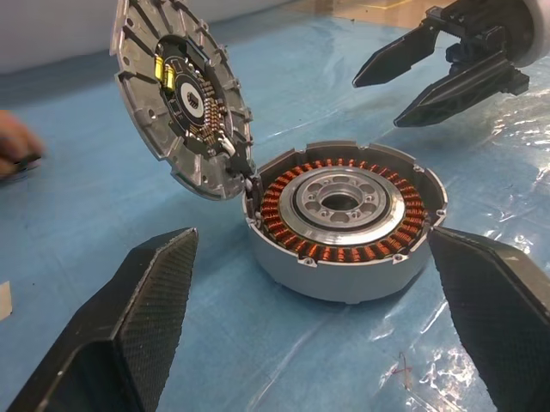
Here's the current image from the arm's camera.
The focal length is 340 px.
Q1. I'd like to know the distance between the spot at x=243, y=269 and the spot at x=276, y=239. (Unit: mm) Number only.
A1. 31

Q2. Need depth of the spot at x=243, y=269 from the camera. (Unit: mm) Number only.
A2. 171

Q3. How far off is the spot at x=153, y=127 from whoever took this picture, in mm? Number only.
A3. 113

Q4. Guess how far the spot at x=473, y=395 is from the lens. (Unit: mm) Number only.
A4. 120

